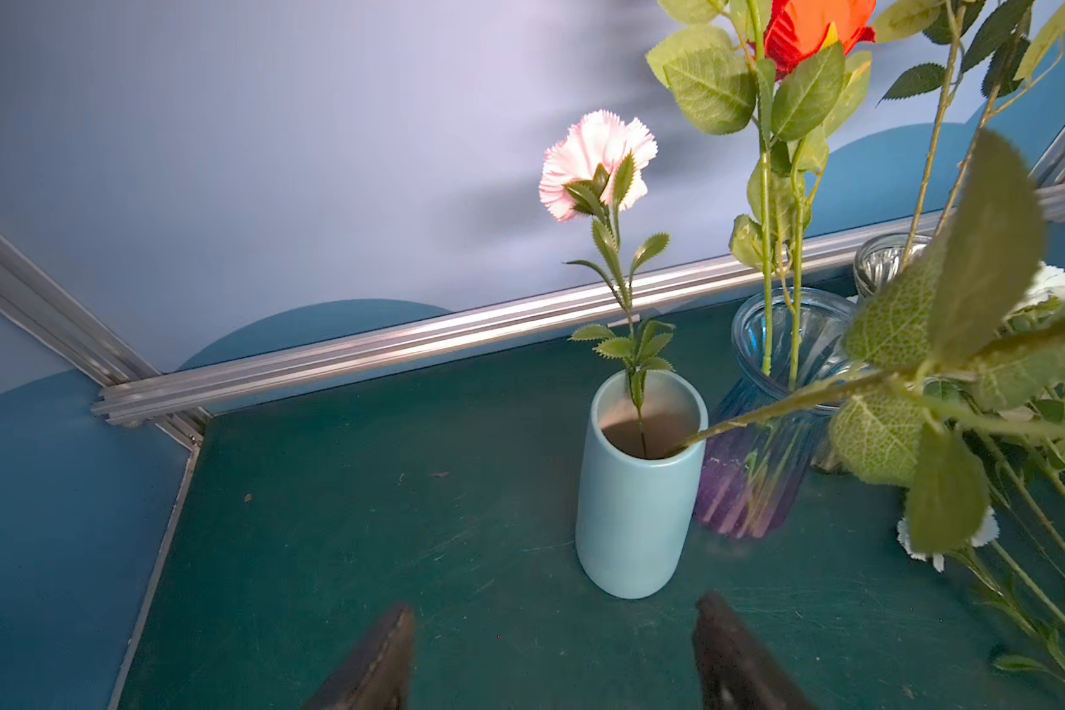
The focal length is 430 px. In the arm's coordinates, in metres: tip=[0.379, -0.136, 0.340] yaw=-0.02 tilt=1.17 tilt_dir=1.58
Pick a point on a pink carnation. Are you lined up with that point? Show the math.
Pink carnation: pixel (594, 160)
Where the gripper would land, going straight down: (577, 703)
Gap right in the image ≈ 0.024 m
Gap up in the image ≈ 0.223 m
Image right, in the arm's axes = (cos(yaw), sin(yaw)) = (cos(-0.02), sin(-0.02)) = (1.000, -0.020)
Image up, in the arm's axes = (-sin(yaw), cos(yaw)) = (0.020, 1.000)
Move = gap right × image right + gap up × image up = 0.024 × (1.000, -0.020) + 0.223 × (0.020, 1.000) = (0.028, 0.223) m
New position = tip + move = (0.379, -0.136) + (0.028, 0.223) = (0.407, 0.087) m
Distance to move = √(0.028² + 0.223²) = 0.225 m
Lined up (within 0.02 m)? 0.225 ≥ 0.02, so no
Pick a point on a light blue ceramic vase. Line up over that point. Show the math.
Light blue ceramic vase: pixel (639, 477)
Where the gripper would land, going straight down: (577, 703)
Gap right in the image ≈ 0.046 m
Gap up in the image ≈ 0.100 m
Image right, in the arm's axes = (cos(yaw), sin(yaw)) = (cos(-0.02), sin(-0.02)) = (1.000, -0.020)
Image up, in the arm's axes = (-sin(yaw), cos(yaw)) = (0.020, 1.000)
Move = gap right × image right + gap up × image up = 0.046 × (1.000, -0.020) + 0.100 × (0.020, 1.000) = (0.048, 0.099) m
New position = tip + move = (0.379, -0.136) + (0.048, 0.099) = (0.427, -0.037) m
Distance to move = √(0.048² + 0.099²) = 0.110 m
Lined up before the move (within 0.02 m)? 0.110 ≥ 0.02, so no
